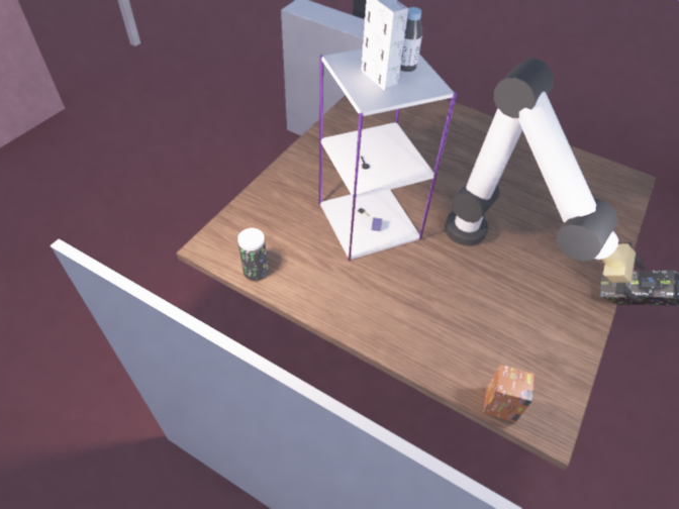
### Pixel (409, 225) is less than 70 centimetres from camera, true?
no

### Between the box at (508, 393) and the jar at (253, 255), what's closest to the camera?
the box

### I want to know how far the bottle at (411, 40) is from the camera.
112 centimetres

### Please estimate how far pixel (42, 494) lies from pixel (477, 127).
194 centimetres

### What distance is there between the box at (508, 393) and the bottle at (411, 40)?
78 centimetres

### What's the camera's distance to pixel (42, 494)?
180 centimetres

